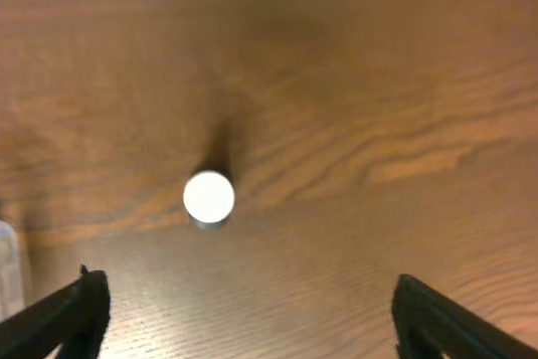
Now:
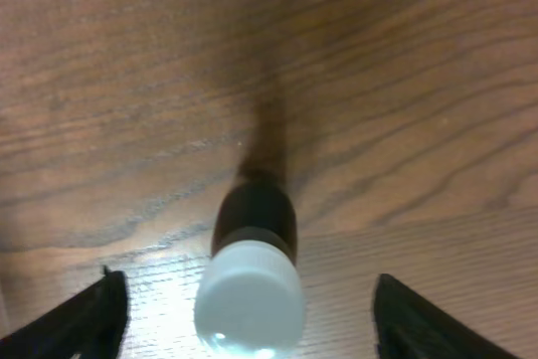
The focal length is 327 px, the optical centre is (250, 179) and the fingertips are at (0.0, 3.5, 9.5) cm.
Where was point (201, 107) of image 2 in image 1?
[176, 130]
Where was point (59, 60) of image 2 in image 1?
[86, 102]
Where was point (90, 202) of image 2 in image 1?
[100, 192]
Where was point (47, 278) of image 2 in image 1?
[66, 248]
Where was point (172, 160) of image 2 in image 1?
[157, 163]
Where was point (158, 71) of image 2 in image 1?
[150, 109]
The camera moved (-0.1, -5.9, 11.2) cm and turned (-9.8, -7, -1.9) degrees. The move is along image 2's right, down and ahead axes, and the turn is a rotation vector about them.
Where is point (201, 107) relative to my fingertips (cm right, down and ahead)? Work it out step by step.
Match in image 1: (176, 130)
Lens distortion: small
Without the rotation = (176, 130) rotated by (9.8, 7, 1.9) degrees = (218, 70)
Disparity in y = 70 − 107 = -37 px
Pixels from centre = 70 − 179 = -109 px
Depth = (focal length × move down − pixels from centre × move ahead) ÷ disparity = (327 × (-5.9) − (-109) × 11.2) ÷ (-37) = (-1929.3 − (-1220.8)) ÷ (-37) = -708.5 ÷ (-37) = 19.1 cm
Right of the camera = (x − centre x) × depth ÷ focal length = (201 − 250) × 19.1 ÷ 327 = -2.9 cm
Down from the camera = (y − centre y) × depth ÷ focal length = (107 − 179) × 19.1 ÷ 327 = -4.2 cm
Offset = (right, down, depth) − fingertips = (-2.9, -4.2, 19.1) − (0.0, 3.5, 9.5) = (-2.9, -7.7, 9.6) cm
Between the fingers? no
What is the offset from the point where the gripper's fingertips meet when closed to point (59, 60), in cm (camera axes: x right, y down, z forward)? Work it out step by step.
Match in image 1: (86, 102)
Lens distortion: small
Without the rotation = (86, 102) rotated by (9.8, 7, 1.9) degrees = (129, 41)
Disparity in x = 129 − 59 = 70 px
Pixels from centre = 129 − 250 = -121 px
Depth = (focal length × move right − pixels from centre × move ahead) ÷ disparity = (327 × (-0.1) − (-121) × 11.2) ÷ 70 = (-32.7 − (-1355.2)) ÷ 70 = 1322.5 ÷ 70 = 18.9 cm
Right of the camera = (x − centre x) × depth ÷ focal length = (59 − 250) × 18.9 ÷ 327 = -11.0 cm
Down from the camera = (y − centre y) × depth ÷ focal length = (60 − 179) × 18.9 ÷ 327 = -6.9 cm
Offset = (right, down, depth) − fingertips = (-11.0, -6.9, 18.9) − (0.0, 3.5, 9.5) = (-11.0, -10.4, 9.4) cm
Between the fingers? no
